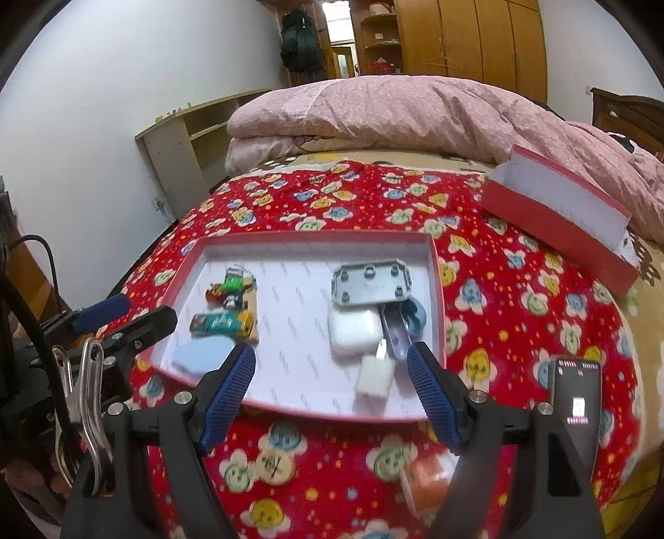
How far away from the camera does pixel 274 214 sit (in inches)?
15.63

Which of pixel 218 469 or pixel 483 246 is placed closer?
pixel 218 469

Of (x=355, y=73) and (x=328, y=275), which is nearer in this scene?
(x=328, y=275)

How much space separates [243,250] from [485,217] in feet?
1.124

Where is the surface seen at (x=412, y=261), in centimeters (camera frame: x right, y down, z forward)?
(8.4, -1.8, 25.9)

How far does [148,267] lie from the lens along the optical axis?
337mm

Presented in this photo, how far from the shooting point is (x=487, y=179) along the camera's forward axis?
28.9 cm

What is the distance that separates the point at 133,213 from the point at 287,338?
1.457 meters

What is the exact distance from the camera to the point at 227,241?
29.6cm

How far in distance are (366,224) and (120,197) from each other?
141.9 cm

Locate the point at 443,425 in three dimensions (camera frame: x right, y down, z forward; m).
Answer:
(0.037, 0.049, 0.070)

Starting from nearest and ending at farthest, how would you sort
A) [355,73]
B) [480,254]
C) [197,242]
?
[480,254]
[197,242]
[355,73]

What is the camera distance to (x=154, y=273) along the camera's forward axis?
0.328m

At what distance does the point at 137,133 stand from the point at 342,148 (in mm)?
1277

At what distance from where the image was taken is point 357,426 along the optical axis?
173 mm

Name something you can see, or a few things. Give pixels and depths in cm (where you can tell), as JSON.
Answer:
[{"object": "white plug", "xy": [375, 375], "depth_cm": 17.2}, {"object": "pale blue oval case", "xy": [201, 356], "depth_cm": 21.2}, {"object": "black phone", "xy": [574, 410]}, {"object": "green figure keychain", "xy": [233, 284], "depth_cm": 25.0}, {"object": "shallow pink box", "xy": [315, 238], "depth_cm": 27.2}, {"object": "white earbud case", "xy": [355, 329], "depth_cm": 20.1}]

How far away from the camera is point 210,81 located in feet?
4.431

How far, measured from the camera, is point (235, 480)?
0.150m
